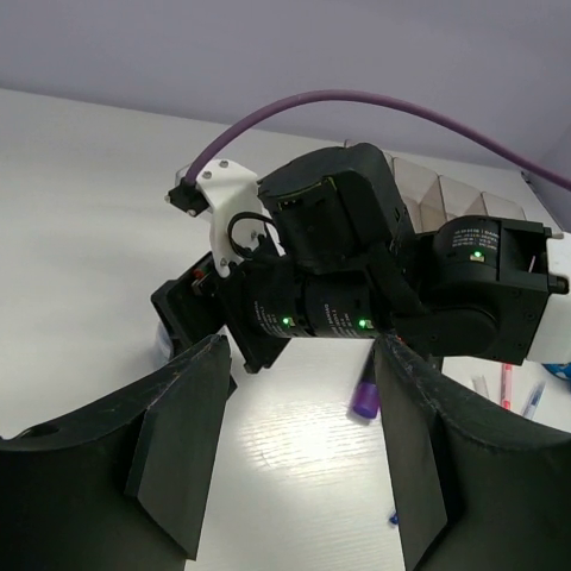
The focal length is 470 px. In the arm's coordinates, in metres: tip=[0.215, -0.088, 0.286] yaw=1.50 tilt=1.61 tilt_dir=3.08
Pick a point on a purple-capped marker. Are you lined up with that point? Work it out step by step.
Purple-capped marker: at (366, 391)
Where the gripper would land if it went straight down: (186, 546)
Gap right in the picture: about 0.153 m
Gap up in the picture: about 0.150 m
Picture right, in the arm's axes = (cos(yaw), sin(yaw)) = (cos(1.50), sin(1.50)) = (0.071, 0.997)
Picture up, in the arm's axes = (-sin(yaw), cos(yaw)) = (-0.997, 0.071)
Move = gap right * picture right + gap up * picture up = 0.153 * (0.071, 0.997) + 0.150 * (-0.997, 0.071) = (-0.139, 0.163) m
New position = tip + move = (0.215, -0.088) + (-0.139, 0.163) = (0.076, 0.075) m
Distance to move = sqrt((-0.139)^2 + 0.163^2) = 0.214 m
Lined up (within 0.02 m)? 0.214 >= 0.02, so no
